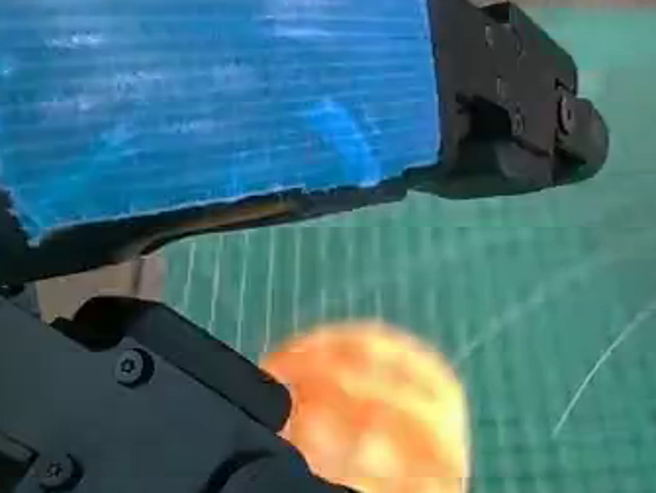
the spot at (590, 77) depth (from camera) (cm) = 37
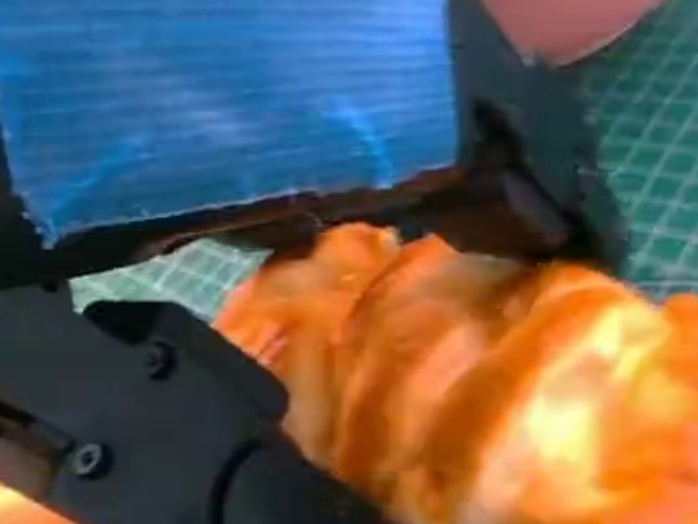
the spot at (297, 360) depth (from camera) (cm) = 14
